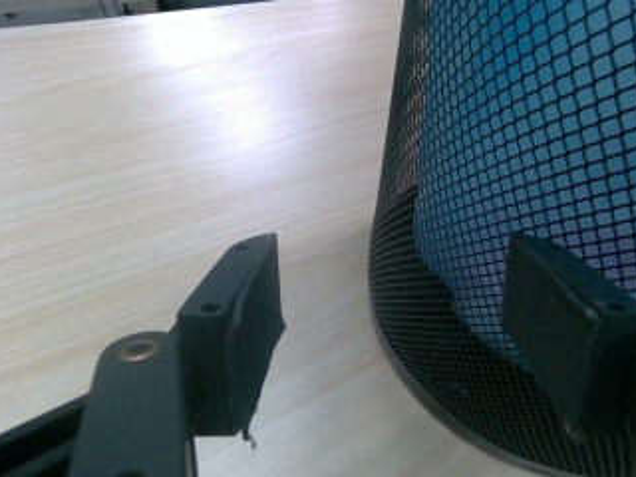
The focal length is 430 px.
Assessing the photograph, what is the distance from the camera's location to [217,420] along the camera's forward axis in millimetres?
75

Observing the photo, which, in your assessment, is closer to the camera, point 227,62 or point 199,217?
point 199,217

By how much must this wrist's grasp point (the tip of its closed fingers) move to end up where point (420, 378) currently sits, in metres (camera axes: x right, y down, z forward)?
(0.029, 0.057, 0.084)

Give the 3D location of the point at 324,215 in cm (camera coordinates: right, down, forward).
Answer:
(0.5, -1.5, 27.7)

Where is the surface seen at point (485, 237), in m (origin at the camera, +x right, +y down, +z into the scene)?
(0.057, 0.000, 0.143)

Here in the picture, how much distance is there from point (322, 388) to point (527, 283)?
13.7cm

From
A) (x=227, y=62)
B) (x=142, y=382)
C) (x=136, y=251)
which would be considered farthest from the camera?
(x=227, y=62)

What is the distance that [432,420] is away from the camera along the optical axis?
7.71 inches

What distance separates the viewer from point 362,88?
0.38 meters

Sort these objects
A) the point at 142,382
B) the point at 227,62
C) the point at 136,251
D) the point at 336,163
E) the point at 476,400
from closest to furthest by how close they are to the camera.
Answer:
the point at 142,382 → the point at 476,400 → the point at 136,251 → the point at 336,163 → the point at 227,62

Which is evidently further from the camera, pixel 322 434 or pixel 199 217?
pixel 199 217

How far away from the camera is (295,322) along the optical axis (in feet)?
0.74

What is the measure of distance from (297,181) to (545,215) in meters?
0.20

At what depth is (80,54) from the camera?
38.1 cm

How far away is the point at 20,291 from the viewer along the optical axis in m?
0.23

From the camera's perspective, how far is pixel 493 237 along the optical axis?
0.14 metres

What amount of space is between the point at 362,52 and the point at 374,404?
1.142 feet

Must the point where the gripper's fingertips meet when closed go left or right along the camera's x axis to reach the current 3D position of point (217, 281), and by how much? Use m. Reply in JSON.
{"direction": "left", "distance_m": 0.037}

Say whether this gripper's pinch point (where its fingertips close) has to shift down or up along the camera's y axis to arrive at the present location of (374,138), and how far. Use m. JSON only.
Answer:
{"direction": "up", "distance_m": 0.086}

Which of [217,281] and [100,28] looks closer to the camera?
[217,281]

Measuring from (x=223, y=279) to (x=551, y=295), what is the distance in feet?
0.20

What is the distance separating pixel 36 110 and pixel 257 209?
0.19 m

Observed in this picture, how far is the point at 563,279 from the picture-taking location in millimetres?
77

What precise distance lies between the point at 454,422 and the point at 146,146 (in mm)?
261

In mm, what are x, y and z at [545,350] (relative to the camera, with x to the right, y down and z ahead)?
(44, 22, 80)

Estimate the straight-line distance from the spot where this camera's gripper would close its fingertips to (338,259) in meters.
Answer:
0.14

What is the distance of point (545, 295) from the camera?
8.0 cm
